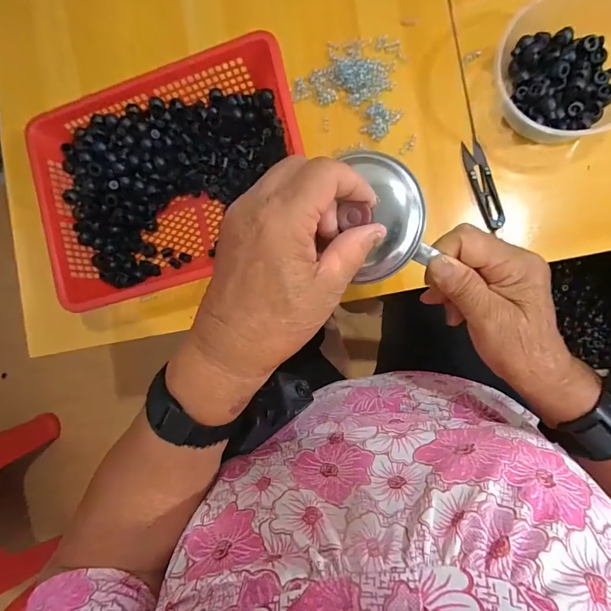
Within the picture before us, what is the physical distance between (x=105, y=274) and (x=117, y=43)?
1.000 ft

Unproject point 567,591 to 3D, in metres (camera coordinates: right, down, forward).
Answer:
(0.123, 0.133, 0.163)

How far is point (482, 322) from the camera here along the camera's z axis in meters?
0.234

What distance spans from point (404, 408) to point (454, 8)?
17.25 inches

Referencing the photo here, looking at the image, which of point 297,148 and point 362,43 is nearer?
point 297,148

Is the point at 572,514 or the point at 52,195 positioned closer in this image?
the point at 572,514

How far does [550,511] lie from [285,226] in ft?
0.685

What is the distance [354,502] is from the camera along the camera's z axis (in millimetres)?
225

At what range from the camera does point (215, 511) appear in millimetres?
244

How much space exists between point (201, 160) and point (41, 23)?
299mm

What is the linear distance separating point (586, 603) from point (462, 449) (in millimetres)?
91

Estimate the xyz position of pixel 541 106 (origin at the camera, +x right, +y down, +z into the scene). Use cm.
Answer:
(24.0, -20.0, 38.0)

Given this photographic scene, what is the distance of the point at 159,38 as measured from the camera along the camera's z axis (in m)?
0.515

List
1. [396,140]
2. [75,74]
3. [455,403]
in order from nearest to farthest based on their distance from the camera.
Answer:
1. [455,403]
2. [396,140]
3. [75,74]

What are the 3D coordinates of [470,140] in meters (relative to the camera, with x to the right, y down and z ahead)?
(0.182, -0.178, 0.412)

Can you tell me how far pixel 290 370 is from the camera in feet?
2.364

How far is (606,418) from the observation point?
0.227 metres

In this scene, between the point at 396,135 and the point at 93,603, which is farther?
the point at 396,135

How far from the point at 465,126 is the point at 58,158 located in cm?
46.6

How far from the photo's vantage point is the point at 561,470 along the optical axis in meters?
0.218

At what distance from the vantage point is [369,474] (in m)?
0.250

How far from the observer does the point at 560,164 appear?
1.297ft

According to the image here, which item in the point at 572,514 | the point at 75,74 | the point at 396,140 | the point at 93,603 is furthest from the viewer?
the point at 75,74
